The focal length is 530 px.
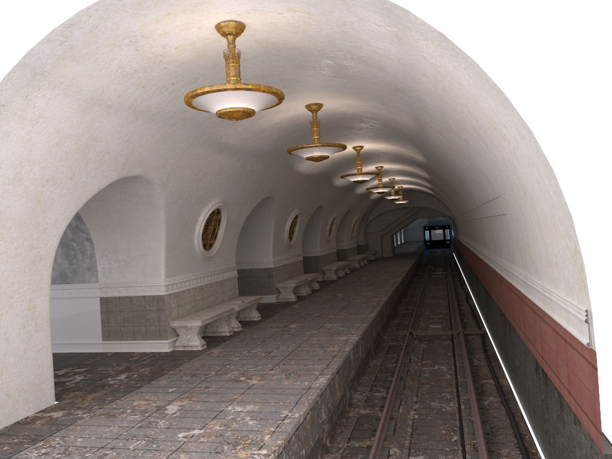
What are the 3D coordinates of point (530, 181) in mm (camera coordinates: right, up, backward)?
(1893, 401, -4470)

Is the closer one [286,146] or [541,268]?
[541,268]

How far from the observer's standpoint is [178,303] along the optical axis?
9.53 m

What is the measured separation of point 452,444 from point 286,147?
6.69 m

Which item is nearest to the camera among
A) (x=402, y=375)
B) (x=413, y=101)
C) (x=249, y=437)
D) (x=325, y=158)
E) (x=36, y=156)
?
(x=249, y=437)

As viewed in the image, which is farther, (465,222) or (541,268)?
(465,222)

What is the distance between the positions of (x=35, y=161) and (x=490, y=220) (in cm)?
703

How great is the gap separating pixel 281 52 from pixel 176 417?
168 inches

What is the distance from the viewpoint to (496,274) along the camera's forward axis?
9.86m

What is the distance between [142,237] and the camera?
9077 millimetres

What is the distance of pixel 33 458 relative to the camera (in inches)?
188

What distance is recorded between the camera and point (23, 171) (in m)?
5.59

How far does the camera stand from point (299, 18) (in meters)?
5.08

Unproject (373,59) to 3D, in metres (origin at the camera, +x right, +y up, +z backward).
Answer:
(0.74, 1.84, -5.75)

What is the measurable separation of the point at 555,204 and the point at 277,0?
2905 millimetres

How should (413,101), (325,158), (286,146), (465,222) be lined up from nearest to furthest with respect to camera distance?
(413,101), (325,158), (286,146), (465,222)

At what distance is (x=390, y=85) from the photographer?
6670mm

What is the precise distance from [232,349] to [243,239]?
21.0 ft

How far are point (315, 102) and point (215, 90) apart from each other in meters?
4.06

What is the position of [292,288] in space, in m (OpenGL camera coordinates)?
(-0.38, -1.65, -14.89)

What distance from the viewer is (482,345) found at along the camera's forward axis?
12427 mm

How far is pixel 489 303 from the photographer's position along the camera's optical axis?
1323 cm

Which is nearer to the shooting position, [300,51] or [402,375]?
[300,51]
